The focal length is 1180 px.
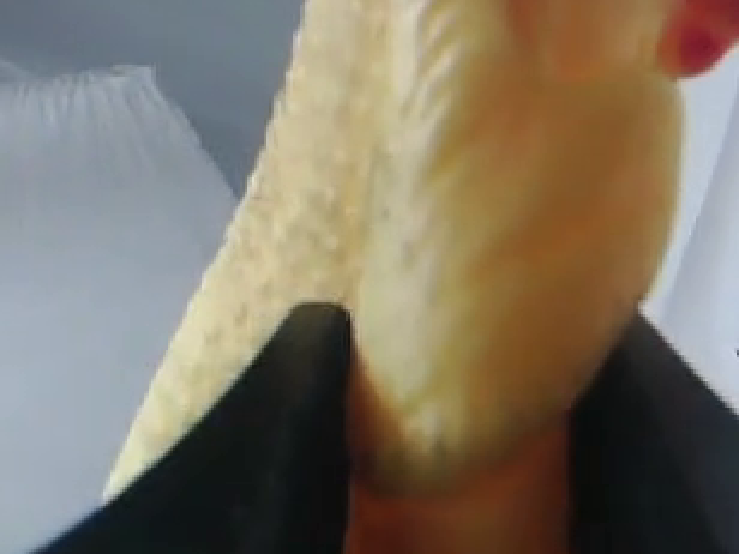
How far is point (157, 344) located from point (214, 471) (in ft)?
2.25

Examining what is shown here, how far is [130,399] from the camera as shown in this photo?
0.75 metres

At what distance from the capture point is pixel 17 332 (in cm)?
75.1

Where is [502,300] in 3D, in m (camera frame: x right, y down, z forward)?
(0.011, 0.002, 0.098)

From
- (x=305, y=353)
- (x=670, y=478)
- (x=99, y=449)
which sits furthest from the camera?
(x=99, y=449)

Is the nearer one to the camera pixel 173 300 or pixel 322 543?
pixel 322 543

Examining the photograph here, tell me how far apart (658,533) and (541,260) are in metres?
0.03

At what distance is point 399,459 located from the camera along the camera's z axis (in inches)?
4.00

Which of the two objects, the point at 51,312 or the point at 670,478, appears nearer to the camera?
the point at 670,478

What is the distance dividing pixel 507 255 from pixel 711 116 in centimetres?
41.8

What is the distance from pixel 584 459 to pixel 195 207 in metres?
0.69

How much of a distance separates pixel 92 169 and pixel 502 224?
2.322ft

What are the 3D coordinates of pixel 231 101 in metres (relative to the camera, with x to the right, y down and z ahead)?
(-0.095, -0.120, 0.810)

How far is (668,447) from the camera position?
8.8cm

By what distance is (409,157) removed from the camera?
10.0cm

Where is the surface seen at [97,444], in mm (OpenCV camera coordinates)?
(-161, 98, 740)

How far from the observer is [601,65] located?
0.10 m

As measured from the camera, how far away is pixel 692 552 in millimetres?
74

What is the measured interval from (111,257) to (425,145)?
0.69 m

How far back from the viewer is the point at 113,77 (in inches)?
30.83

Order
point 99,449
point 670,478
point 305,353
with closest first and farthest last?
point 670,478 < point 305,353 < point 99,449

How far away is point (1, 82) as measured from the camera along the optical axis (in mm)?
785
